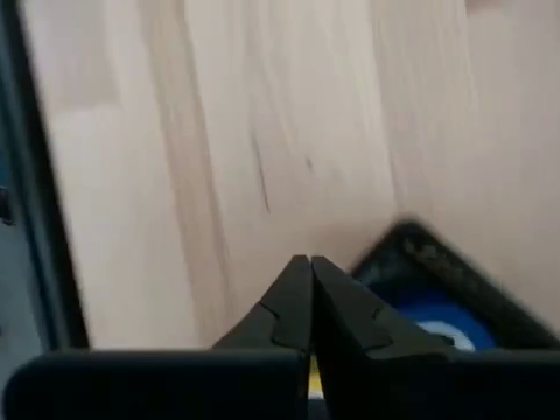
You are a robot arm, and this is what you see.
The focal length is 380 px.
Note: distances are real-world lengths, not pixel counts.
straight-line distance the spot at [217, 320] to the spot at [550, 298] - 17 centimeters
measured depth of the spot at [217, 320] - 21 centimeters
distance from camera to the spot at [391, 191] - 20 centimeters
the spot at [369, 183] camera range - 20 centimeters
